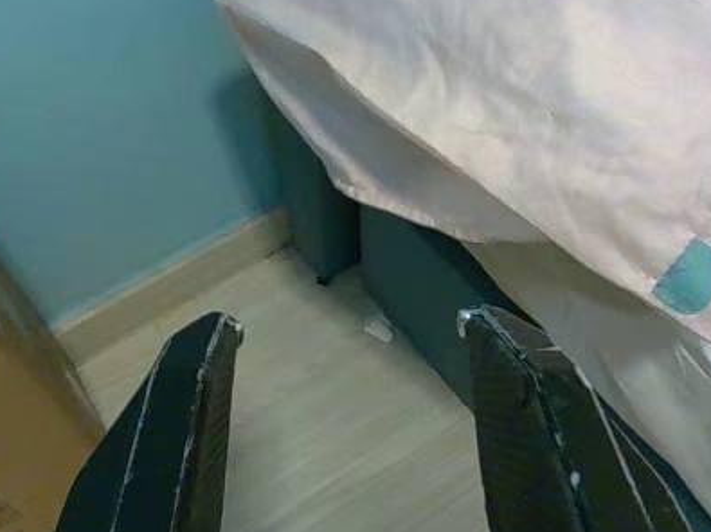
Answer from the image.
distance camera to the point at (616, 529) (inches):
2.8
distance from camera to the point at (362, 151) (inches):
18.3
the point at (535, 469) camera distance (inches):
3.2
closest to lens, the point at (323, 248) or the point at (486, 72):
point at (486, 72)
d_depth(the point at (242, 110), the point at (440, 166)) (inches):
13.9
the point at (535, 469) / the point at (242, 110) distance (inches):
28.0
Euclidean distance the point at (486, 72) to the point at (362, 151) (inches):
4.4
